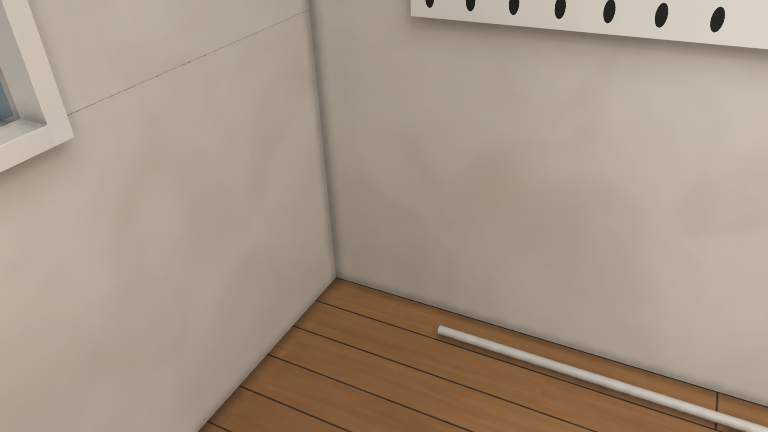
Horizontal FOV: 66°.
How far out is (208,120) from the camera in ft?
4.58

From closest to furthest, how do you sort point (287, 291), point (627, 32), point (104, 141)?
point (104, 141) → point (627, 32) → point (287, 291)

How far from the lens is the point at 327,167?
192.5cm

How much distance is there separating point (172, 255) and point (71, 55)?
1.664ft

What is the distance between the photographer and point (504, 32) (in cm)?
144.5

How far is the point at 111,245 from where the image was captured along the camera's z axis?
4.004 feet

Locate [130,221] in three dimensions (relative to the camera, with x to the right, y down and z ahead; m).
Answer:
(-0.533, 0.012, 1.252)

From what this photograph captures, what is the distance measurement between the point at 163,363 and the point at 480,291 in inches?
37.83

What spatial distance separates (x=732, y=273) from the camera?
1.49 metres

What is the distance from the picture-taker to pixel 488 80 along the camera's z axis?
1525mm

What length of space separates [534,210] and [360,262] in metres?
0.68

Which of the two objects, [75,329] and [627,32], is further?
[627,32]

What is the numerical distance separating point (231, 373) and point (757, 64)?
1.51 meters

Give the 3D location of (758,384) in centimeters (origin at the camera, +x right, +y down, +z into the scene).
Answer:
(101.1, 45.5, 160.8)

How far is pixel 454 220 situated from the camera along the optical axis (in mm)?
1798

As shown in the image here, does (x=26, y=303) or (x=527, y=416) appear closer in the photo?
(x=26, y=303)

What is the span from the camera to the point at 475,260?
1839mm

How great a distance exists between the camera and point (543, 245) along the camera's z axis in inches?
66.88

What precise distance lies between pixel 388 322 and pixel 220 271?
0.63 metres

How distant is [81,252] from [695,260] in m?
1.43

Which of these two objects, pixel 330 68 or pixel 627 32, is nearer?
pixel 627 32

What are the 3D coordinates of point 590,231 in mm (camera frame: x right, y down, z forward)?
(557, 42, 1608)

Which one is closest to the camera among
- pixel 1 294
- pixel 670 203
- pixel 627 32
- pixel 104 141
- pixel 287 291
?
pixel 1 294
